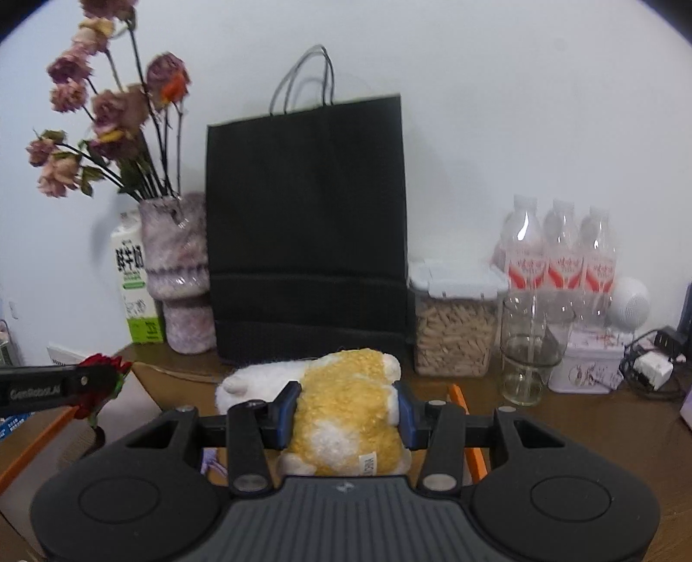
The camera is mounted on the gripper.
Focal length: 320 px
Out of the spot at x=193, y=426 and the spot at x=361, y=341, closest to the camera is the spot at x=193, y=426.
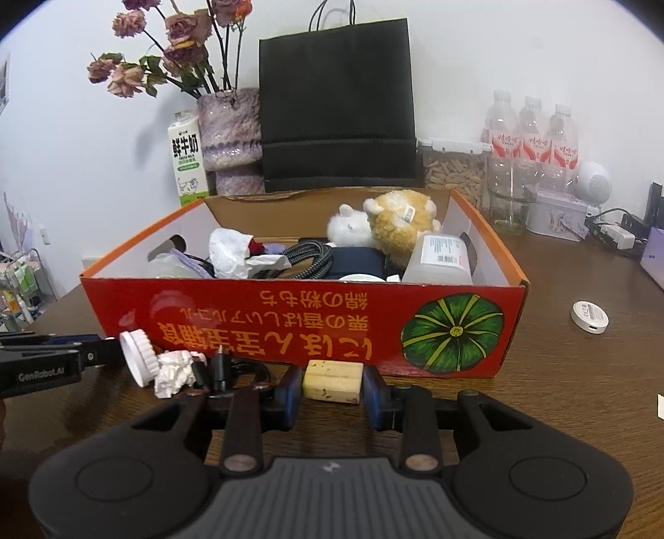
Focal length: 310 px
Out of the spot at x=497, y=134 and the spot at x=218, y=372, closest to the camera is the spot at x=218, y=372.
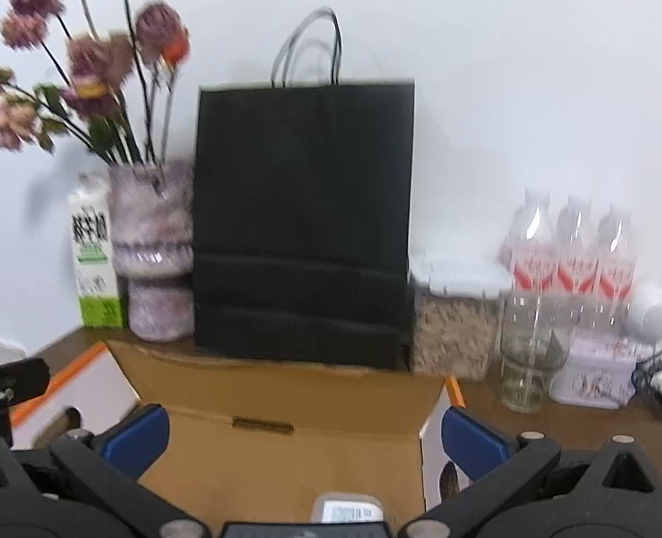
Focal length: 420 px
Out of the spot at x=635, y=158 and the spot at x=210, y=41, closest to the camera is the spot at x=635, y=158.
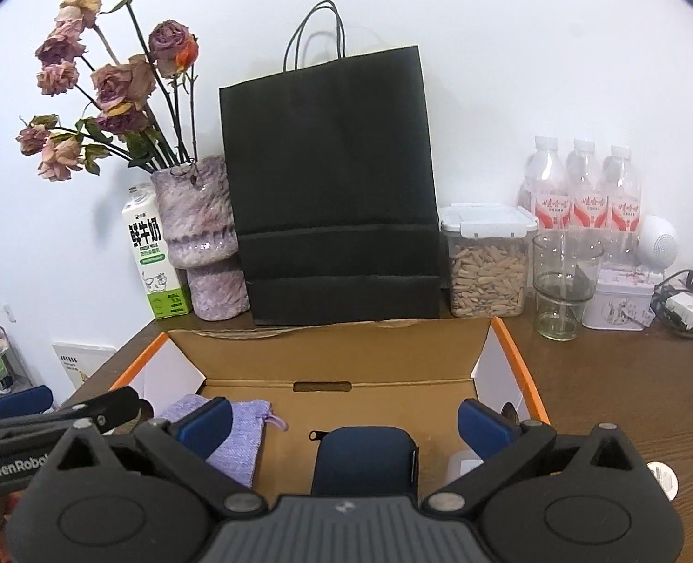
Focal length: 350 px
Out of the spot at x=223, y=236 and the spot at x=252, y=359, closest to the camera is the spot at x=252, y=359.
